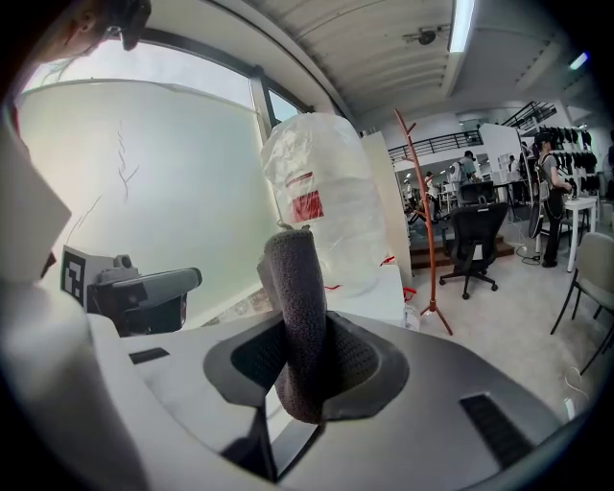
Operator: How far does the cloth located at (300, 320) lie from the point of view of this shot? [cm] Number only.
Robot: 8.5
Operator: what is distance of the bottle located at (325, 206) to the camera
[cm] Number only.
Robot: 30.1
Operator: Looking at this photo, what's the depth of the spot at (401, 209)? [cm] Number only.
Robot: 136.1
Operator: depth from camera for the spot at (300, 290)
[cm] Number only.
Robot: 8.7
Operator: Of the spot at (276, 350) and the spot at (325, 266), is the latter farther from the camera? (Y/N)
Robot: Y.
Operator: how far away is the spot at (369, 146) from the camera in this shot
[cm] Number only.
Robot: 134.7
Operator: which is deeper the spot at (233, 295) or the spot at (333, 262)
Robot: spot at (233, 295)
